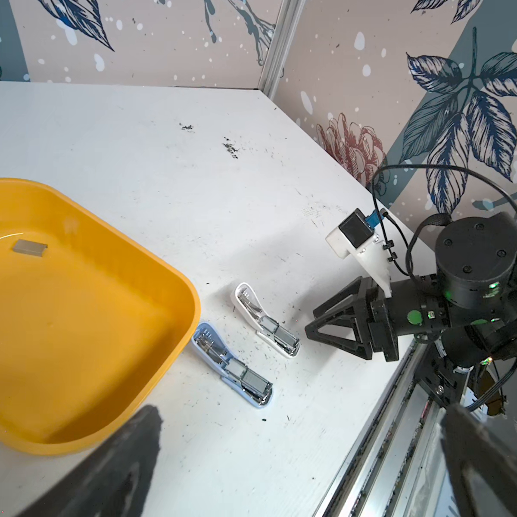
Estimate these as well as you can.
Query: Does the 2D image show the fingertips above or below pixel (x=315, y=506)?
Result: The fingertips appear above pixel (x=315, y=506) in the 2D image.
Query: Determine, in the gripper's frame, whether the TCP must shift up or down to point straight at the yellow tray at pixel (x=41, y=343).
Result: You'd move down.
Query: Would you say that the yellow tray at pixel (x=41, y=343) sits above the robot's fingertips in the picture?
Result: Yes.
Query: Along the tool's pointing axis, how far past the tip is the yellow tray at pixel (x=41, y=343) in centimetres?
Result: Estimated 14.6 centimeters.
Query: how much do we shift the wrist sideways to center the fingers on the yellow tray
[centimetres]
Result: About 23.5 centimeters left.
